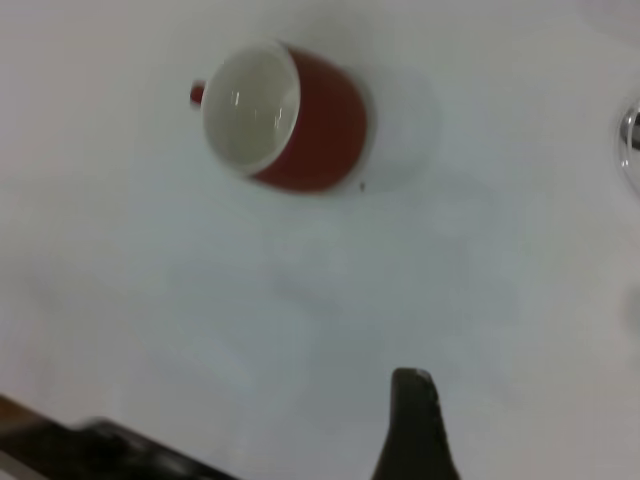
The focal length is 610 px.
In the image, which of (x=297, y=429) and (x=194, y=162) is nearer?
(x=297, y=429)

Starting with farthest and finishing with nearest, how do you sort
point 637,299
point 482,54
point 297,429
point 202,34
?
point 202,34 → point 297,429 → point 482,54 → point 637,299

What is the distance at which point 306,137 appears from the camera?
36.6 cm

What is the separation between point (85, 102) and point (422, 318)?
398 mm

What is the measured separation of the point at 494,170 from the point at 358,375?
16.7cm

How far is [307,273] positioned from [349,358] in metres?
0.07

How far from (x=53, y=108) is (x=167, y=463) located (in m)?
0.37

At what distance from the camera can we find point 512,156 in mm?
376

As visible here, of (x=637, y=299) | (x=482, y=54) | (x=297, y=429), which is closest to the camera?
(x=637, y=299)

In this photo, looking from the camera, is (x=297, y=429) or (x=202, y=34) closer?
(x=297, y=429)

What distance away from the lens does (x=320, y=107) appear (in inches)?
14.89

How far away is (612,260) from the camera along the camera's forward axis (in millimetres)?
344

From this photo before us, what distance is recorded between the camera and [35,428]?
0.64 m

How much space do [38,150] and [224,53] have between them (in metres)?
0.26

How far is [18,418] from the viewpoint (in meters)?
0.65

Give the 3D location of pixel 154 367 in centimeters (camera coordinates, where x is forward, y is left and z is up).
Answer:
(54.1, 14.2, -10.8)

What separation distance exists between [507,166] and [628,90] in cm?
7.6

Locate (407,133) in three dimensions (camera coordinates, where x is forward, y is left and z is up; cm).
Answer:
(41.4, -6.3, 7.6)

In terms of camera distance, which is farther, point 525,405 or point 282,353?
point 282,353

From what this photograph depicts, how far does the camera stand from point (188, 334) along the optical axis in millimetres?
519

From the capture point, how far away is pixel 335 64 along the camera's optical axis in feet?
1.46

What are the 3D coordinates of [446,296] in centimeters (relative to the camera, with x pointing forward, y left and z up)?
(39.5, -8.5, -3.3)

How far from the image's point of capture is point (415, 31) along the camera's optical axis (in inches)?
16.29
